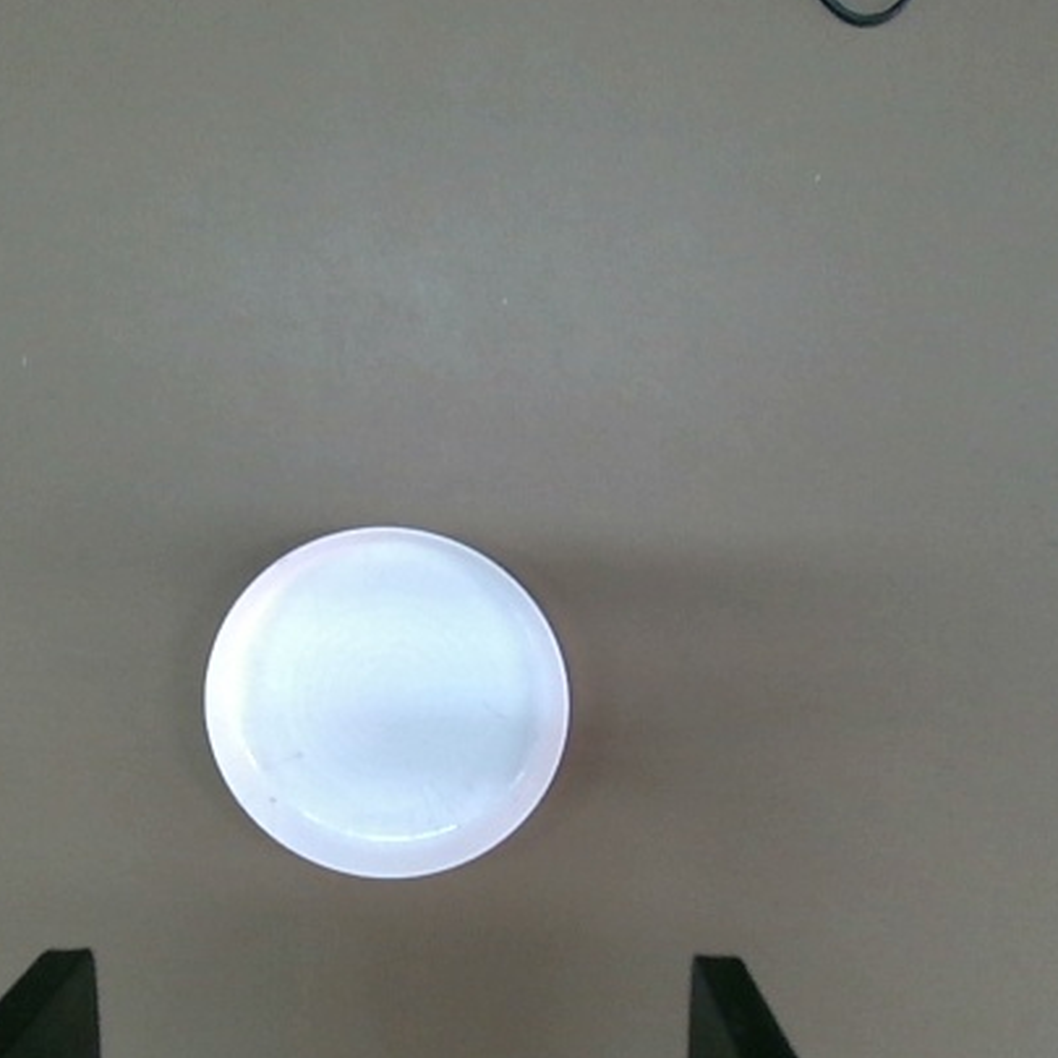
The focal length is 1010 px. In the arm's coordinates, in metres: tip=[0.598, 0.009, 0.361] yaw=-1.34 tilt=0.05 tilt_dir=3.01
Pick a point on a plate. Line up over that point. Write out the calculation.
Plate: pixel (387, 688)
Where the gripper would land: (456, 615)
Gap right in the image ≈ -0.037 m
Gap up in the image ≈ -0.039 m
Image right, in the arm's axes = (cos(yaw), sin(yaw)) = (cos(-1.34), sin(-1.34)) = (0.229, -0.973)
Image up, in the arm's axes = (-sin(yaw), cos(yaw)) = (0.973, 0.229)
Move = gap right · image right + gap up · image up = -0.037 · (0.229, -0.973) + (-0.039) · (0.973, 0.229) = (-0.046, 0.027) m
Goal = tip + move = (0.598, 0.009) + (-0.046, 0.027) = (0.552, 0.036) m
Distance to move = √((-0.046)² + 0.027²) = 0.053 m
Lined up to begin with (within 0.02 m)? 0.053 ≥ 0.02, so no
